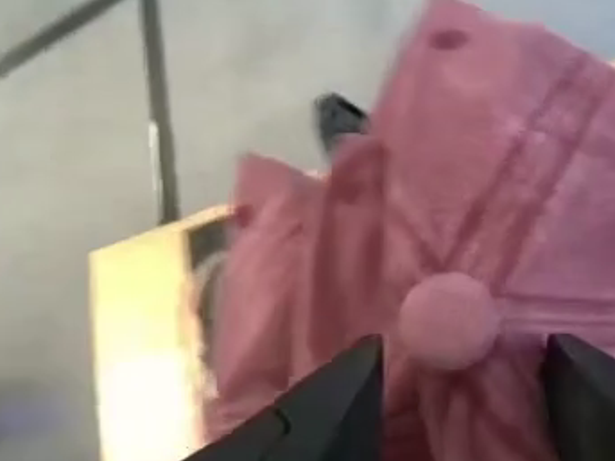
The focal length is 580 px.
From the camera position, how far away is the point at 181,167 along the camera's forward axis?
1581 millimetres

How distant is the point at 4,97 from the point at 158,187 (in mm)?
788

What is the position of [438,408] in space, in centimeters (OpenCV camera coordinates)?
(2.4, 3.3, 10.3)

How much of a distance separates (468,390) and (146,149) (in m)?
1.594

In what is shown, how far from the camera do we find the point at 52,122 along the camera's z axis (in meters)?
1.850

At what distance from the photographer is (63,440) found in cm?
155.8

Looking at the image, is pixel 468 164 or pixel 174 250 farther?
pixel 174 250

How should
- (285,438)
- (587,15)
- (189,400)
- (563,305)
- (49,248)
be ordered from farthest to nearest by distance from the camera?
(49,248) → (587,15) → (189,400) → (563,305) → (285,438)

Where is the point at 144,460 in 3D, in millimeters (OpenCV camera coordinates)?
(-105, 150, 388)

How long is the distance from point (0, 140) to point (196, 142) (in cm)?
77.0

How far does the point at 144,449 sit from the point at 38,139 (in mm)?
1681

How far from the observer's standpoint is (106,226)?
5.349ft

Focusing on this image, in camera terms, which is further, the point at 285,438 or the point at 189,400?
the point at 189,400

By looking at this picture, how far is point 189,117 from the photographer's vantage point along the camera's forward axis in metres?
1.602

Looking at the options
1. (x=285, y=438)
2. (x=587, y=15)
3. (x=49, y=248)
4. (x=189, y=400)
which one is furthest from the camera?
(x=49, y=248)

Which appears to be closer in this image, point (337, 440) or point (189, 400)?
point (337, 440)

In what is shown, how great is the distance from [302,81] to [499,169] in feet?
4.487

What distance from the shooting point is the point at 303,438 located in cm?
6.6

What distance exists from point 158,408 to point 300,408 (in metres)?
0.343

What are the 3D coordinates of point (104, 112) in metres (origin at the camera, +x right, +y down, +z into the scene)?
(-0.554, -0.327, 1.733)

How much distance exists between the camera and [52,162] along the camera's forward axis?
181.0 cm

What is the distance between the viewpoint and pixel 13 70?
201.3cm

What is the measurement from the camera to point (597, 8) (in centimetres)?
108.8
